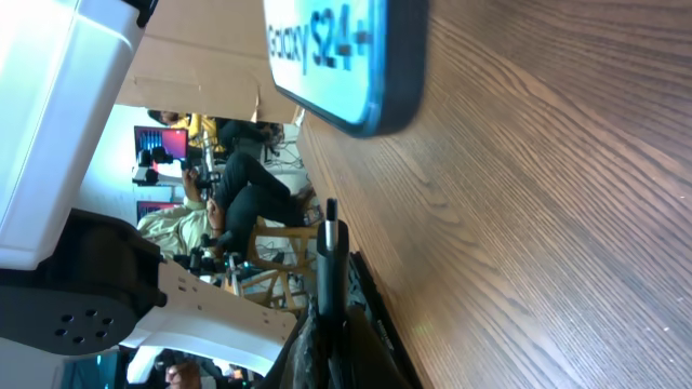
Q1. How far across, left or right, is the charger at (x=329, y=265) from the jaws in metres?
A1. left: 0.003

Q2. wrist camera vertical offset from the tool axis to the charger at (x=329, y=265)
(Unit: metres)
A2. up: 0.021

